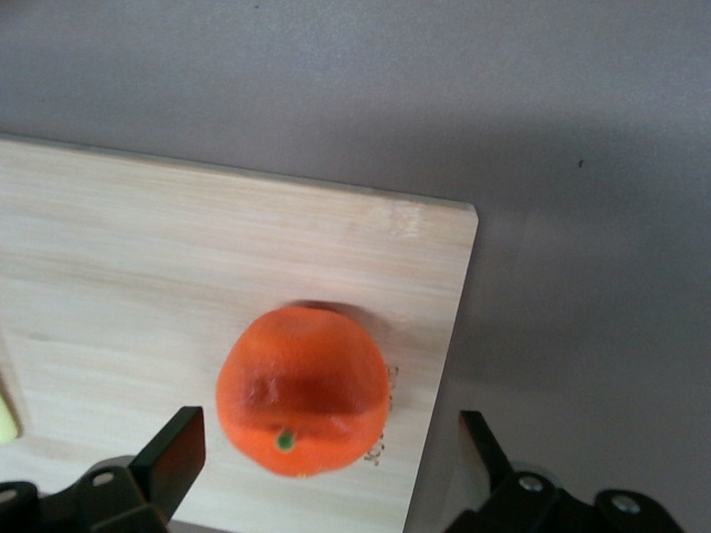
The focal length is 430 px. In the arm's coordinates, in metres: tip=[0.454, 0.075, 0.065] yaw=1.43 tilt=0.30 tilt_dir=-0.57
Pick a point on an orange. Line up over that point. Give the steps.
Orange: at (304, 391)
Going straight down, the gripper lands at: (334, 426)
Gap right in the image ≈ -0.011 m
Gap up in the image ≈ 0.015 m
Image right, in the arm's axes = (cos(yaw), sin(yaw)) = (cos(1.43), sin(1.43)) = (0.140, 0.990)
Image up, in the arm's axes = (-sin(yaw), cos(yaw)) = (-0.990, 0.140)
Move = gap right × image right + gap up × image up = -0.011 × (0.140, 0.990) + 0.015 × (-0.990, 0.140) = (-0.016, -0.009) m
Goal = tip + move = (0.454, 0.075) + (-0.016, -0.009) = (0.438, 0.066) m
Length of the move = √((-0.016)² + (-0.009)²) = 0.018 m
Already lined up (within 0.02 m)? 0.018 < 0.02, so yes
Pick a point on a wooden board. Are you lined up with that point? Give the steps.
Wooden board: at (139, 261)
Going straight down, the gripper lands at: (334, 426)
Gap right in the image ≈ -0.106 m
Gap up in the image ≈ 0.048 m
Image right, in the arm's axes = (cos(yaw), sin(yaw)) = (cos(1.43), sin(1.43)) = (0.140, 0.990)
Image up, in the arm's axes = (-sin(yaw), cos(yaw)) = (-0.990, 0.140)
Move = gap right × image right + gap up × image up = -0.106 × (0.140, 0.990) + 0.048 × (-0.990, 0.140) = (-0.062, -0.098) m
Goal = tip + move = (0.454, 0.075) + (-0.062, -0.098) = (0.392, -0.023) m
Length of the move = √((-0.062)² + (-0.098)²) = 0.116 m
Lined up (within 0.02 m)? 0.116 ≥ 0.02, so no
